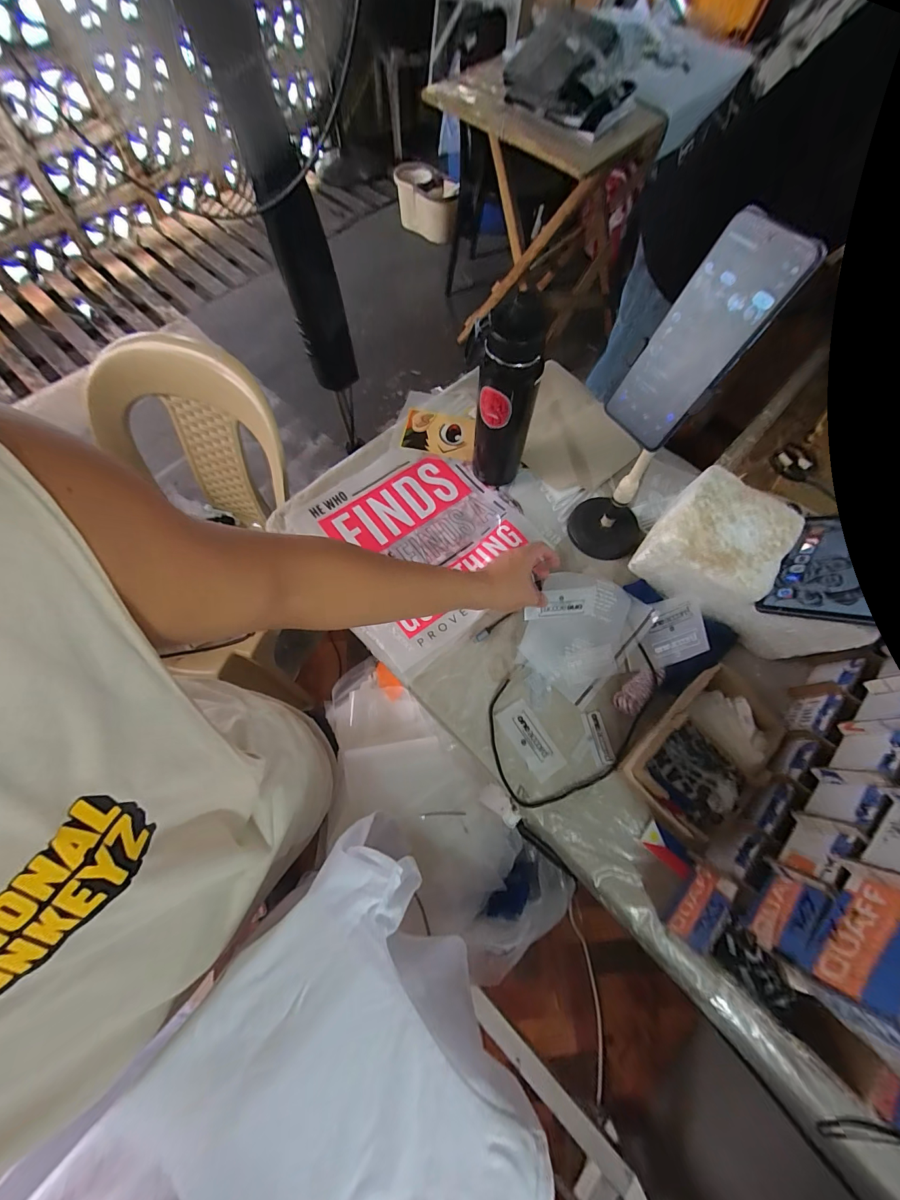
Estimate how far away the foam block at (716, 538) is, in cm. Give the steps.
Opposite edges: (733, 473), (667, 597)
True span ≈ 18.8 cm
Span in pixels = sqrt((733 - 667)^2 + (597 - 473)^2) = 140 px
Focal length ≈ 400 px
Depth = focal length * true span / span in pixels = 400 * 18.8 / 140 = 53.7 cm
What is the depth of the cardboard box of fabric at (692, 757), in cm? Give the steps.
Opposite edges: (766, 699), (654, 817)
True span ≈ 19.7 cm
Span in pixels = sqrt((766 - 654)^2 + (817 - 699)^2) = 163 px
Depth = focal length * true span / span in pixels = 400 * 19.7 / 163 = 48.3 cm
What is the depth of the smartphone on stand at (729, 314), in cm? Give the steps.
Opposite edges: (789, 228), (622, 427)
True span ≈ 22.3 cm
Span in pixels = sqrt((789 - 622)^2 + (427 - 228)^2) = 260 px
Depth = focal length * true span / span in pixels = 400 * 22.3 / 260 = 34.3 cm
